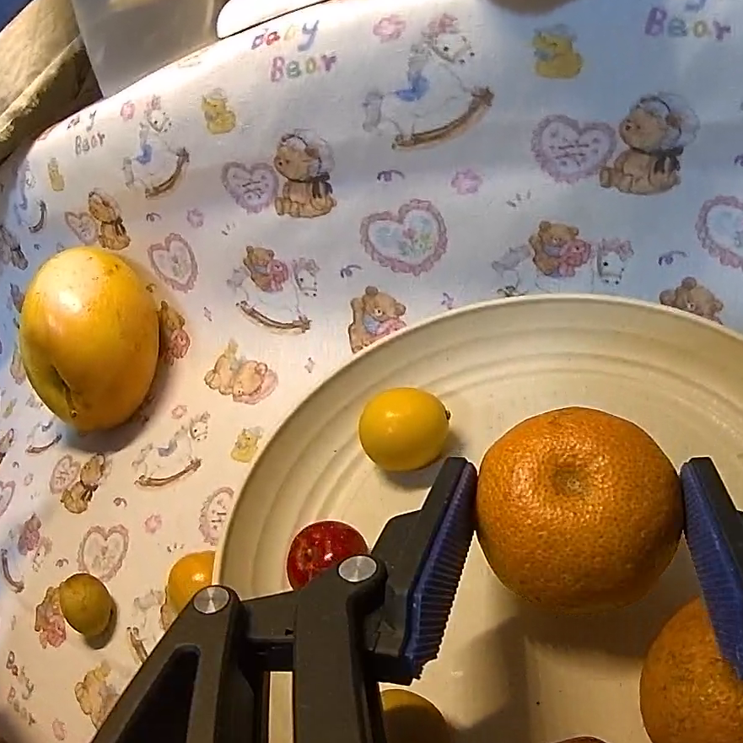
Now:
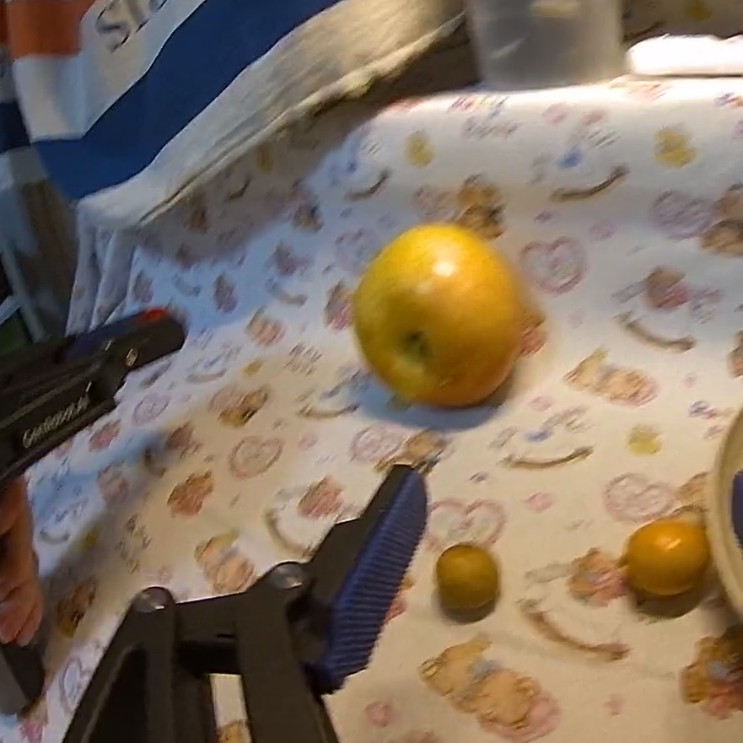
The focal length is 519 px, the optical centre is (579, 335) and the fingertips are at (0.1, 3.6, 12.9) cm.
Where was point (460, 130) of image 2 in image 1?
[74, 148]
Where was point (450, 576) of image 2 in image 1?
[66, 607]
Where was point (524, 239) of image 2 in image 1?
[146, 242]
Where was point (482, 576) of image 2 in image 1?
[83, 607]
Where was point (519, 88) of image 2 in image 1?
[116, 89]
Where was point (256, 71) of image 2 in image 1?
out of view
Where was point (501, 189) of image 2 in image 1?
[113, 197]
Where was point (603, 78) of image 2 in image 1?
[189, 51]
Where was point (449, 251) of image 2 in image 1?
[58, 281]
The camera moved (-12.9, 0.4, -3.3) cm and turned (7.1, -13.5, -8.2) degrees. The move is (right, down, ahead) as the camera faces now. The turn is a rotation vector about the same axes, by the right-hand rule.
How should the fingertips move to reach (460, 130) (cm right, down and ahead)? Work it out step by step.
Same point in image 1: (74, 148)
Lens distortion: too large to triangulate
Estimated depth ~ 24.3 cm
Right of the camera ~ -6.1 cm
Down from the camera ~ -10.4 cm
Offset = (right, down, depth) - fingertips = (-6.1, -10.4, 24.3) - (0.1, 3.6, 12.9) = (-6.2, -14.0, 11.4) cm
If I closed now, would that point be between the fingertips? no
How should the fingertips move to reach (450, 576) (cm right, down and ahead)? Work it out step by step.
Same point in image 1: (66, 607)
Lens distortion: too large to triangulate
Estimated depth ~ 15.9 cm
Right of the camera ~ -4.4 cm
Down from the camera ~ 8.2 cm
Offset = (right, down, depth) - fingertips = (-4.4, 8.2, 15.9) - (0.1, 3.6, 12.9) = (-4.5, 4.6, 3.0) cm
If I closed now, would that point be between the fingertips? no
